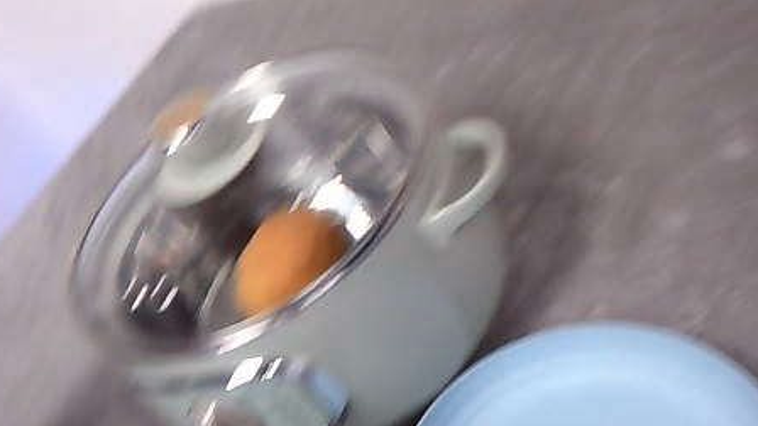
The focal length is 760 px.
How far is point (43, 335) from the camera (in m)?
0.711
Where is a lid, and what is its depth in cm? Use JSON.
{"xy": [259, 190], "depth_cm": 53.9}
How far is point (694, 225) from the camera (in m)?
0.459
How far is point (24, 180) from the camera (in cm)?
126.2
